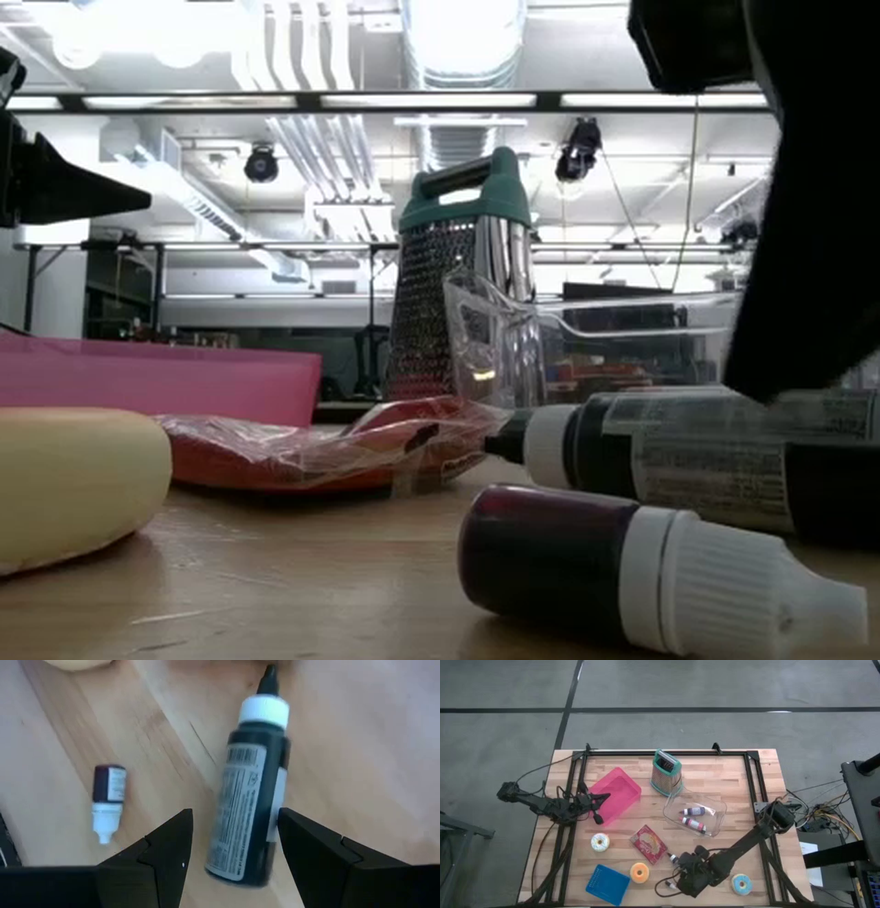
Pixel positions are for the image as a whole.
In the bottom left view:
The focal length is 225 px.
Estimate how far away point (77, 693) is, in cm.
16.6
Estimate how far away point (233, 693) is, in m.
0.15
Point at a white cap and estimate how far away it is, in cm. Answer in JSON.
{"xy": [264, 711], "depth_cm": 11.6}
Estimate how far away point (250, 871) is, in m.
0.10
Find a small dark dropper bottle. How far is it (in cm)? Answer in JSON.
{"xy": [106, 798], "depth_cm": 13.5}
